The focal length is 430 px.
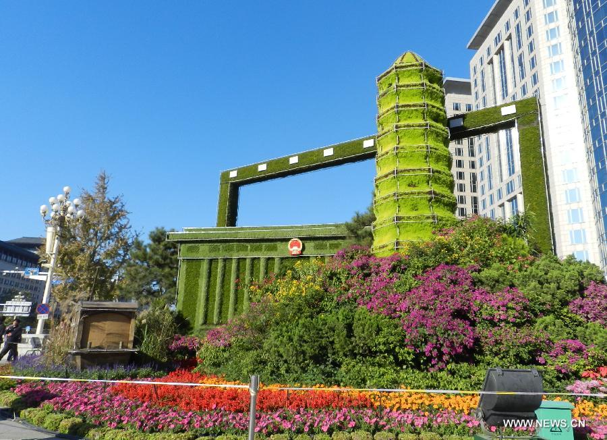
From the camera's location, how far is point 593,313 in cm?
1175

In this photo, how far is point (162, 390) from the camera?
34.9 ft

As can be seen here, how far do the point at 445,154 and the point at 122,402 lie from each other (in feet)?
49.1

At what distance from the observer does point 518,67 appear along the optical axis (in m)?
59.7

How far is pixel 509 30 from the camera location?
62500mm

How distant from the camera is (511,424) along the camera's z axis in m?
5.95

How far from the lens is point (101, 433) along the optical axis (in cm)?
814

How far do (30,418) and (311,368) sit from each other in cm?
657

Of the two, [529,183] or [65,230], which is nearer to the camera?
[529,183]

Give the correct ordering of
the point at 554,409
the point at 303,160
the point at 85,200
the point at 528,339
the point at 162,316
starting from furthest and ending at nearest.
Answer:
the point at 85,200
the point at 303,160
the point at 162,316
the point at 528,339
the point at 554,409

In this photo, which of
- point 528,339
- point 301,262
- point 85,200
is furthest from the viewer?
point 85,200

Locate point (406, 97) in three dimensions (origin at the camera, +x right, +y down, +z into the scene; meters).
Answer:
(4.50, -5.36, 18.62)

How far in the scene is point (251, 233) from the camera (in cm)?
2241

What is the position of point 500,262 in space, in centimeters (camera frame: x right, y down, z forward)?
(656, 141, 1421)

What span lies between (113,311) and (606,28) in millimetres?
54138

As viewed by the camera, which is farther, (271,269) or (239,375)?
(271,269)

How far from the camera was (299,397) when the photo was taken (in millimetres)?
9328

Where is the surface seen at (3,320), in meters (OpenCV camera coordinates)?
(-16.77, 5.60, 23.81)

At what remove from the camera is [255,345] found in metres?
14.2

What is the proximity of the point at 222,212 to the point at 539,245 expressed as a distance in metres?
18.0

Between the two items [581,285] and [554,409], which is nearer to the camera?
[554,409]

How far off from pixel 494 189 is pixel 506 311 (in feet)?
191

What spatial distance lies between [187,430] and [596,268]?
12350 mm
